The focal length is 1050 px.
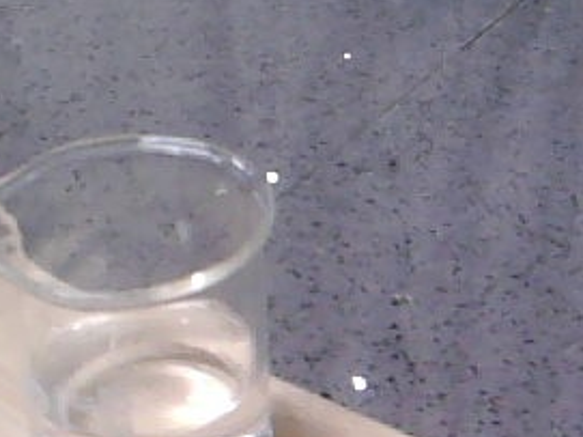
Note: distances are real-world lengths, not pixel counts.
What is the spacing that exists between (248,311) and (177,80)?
0.238 m

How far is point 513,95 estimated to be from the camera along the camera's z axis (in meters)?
0.395

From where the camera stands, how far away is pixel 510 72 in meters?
0.412

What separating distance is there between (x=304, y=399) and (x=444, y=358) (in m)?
0.054

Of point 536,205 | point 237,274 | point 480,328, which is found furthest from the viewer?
point 536,205

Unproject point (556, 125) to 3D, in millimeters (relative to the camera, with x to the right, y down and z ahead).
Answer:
(95, -33, 375)

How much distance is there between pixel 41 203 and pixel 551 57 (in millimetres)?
287

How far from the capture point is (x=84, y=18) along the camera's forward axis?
17.97 inches

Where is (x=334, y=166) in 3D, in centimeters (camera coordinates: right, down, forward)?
(1.4, -1.7, 34.9)

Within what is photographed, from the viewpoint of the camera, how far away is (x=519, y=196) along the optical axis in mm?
332

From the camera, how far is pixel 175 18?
0.457 m

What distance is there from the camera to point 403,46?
1.424 feet

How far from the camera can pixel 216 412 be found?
0.598 ft

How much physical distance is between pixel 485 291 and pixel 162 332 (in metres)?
0.140

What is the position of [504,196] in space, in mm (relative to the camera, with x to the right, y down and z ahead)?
(68, -7, 332)

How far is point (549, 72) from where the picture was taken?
1.352 ft

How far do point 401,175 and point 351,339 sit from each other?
0.089m

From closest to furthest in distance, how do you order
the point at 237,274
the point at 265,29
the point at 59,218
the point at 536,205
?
the point at 237,274 < the point at 59,218 < the point at 536,205 < the point at 265,29

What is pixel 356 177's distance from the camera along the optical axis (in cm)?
34.3

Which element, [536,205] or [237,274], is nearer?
[237,274]

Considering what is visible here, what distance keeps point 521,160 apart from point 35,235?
210 millimetres

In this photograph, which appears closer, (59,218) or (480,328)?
(59,218)
